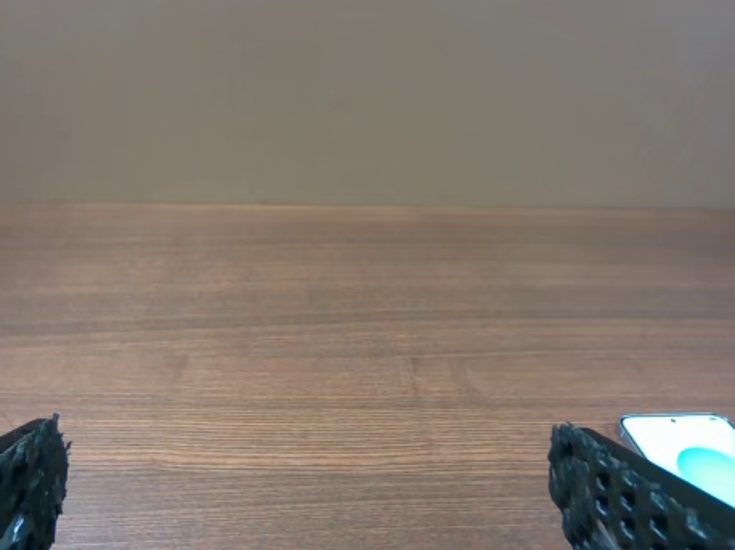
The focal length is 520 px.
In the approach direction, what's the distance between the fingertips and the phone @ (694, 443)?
160 mm
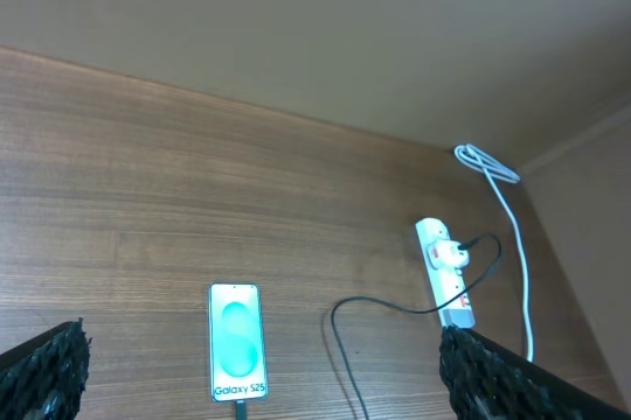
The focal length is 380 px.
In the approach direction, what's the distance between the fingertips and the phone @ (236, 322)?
312 mm
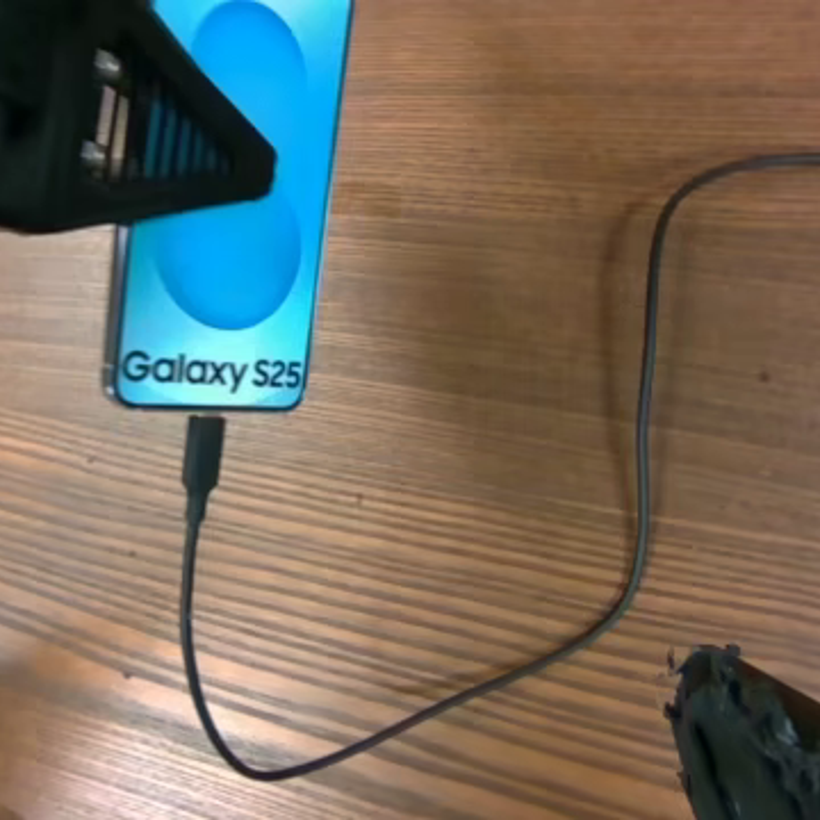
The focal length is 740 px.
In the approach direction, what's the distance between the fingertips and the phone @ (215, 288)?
143 mm
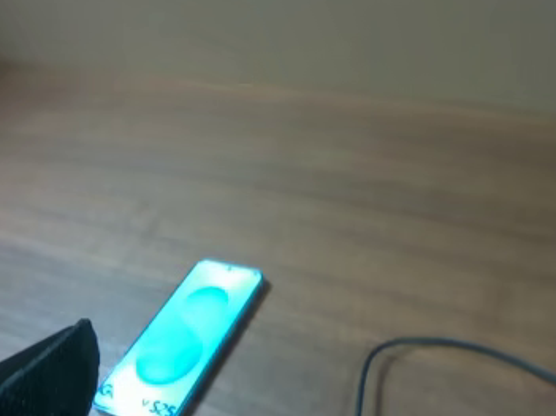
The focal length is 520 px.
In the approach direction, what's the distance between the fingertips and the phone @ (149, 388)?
189 mm
